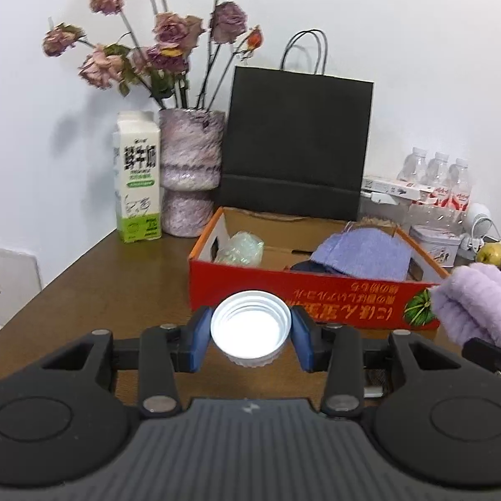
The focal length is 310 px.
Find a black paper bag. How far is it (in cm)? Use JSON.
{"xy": [296, 134], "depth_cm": 52.0}
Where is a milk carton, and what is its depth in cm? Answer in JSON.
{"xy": [138, 137], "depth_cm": 48.7}
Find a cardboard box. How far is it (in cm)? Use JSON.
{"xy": [354, 301], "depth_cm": 33.7}
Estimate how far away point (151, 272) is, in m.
0.445
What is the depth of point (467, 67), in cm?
53.2
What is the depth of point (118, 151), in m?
0.485
